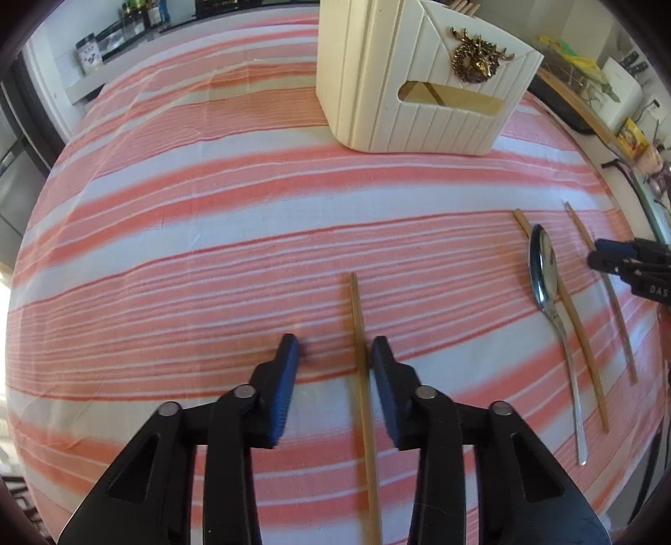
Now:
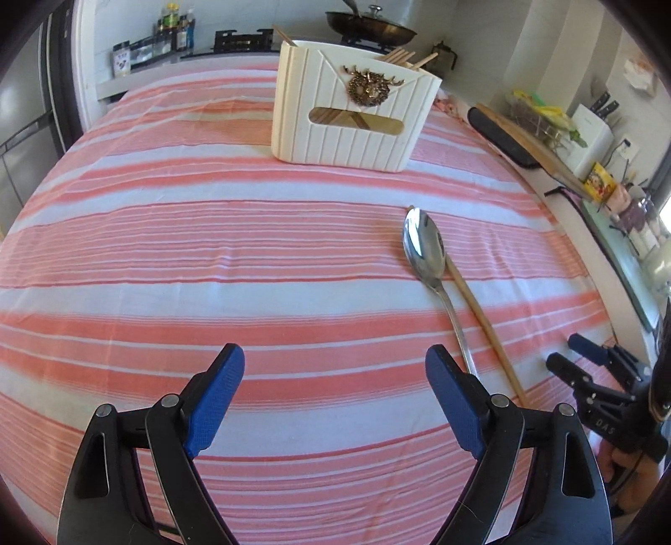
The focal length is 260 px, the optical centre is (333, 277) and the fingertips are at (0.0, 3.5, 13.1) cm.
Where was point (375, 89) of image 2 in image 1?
[487, 63]
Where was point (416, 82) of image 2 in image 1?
[525, 58]
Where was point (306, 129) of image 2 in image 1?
[393, 109]
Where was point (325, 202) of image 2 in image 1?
[435, 217]
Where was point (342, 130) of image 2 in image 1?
[436, 110]
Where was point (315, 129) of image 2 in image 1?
[405, 110]
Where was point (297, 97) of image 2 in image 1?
[384, 67]
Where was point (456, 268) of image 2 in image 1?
[563, 283]
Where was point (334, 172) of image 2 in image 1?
[427, 165]
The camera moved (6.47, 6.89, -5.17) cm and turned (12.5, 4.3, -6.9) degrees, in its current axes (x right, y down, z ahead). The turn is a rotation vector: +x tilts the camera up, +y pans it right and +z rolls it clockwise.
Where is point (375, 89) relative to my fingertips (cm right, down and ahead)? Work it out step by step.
Match in image 1: (487, 63)
Lens distortion: too large to triangulate
Depth by eye: about 18.7 cm
Right of the camera: about 3.9 cm
Down from the camera: about -17.0 cm
From the fingertips = (right, down, depth) - fingertips = (3.9, -17.0, 18.7) - (0.0, 3.5, 13.1) = (3.9, -20.5, 5.6) cm
Is that point where the fingertips would close? no
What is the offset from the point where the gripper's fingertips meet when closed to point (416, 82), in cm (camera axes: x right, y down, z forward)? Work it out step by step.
Match in image 1: (525, 58)
Lens distortion: too large to triangulate
Depth by eye: about 18.3 cm
Right of the camera: about 7.8 cm
Down from the camera: about -18.2 cm
From the fingertips = (right, down, depth) - fingertips = (7.8, -18.2, 18.3) - (0.0, 3.5, 13.1) = (7.8, -21.7, 5.2) cm
Is that point where the fingertips would close? no
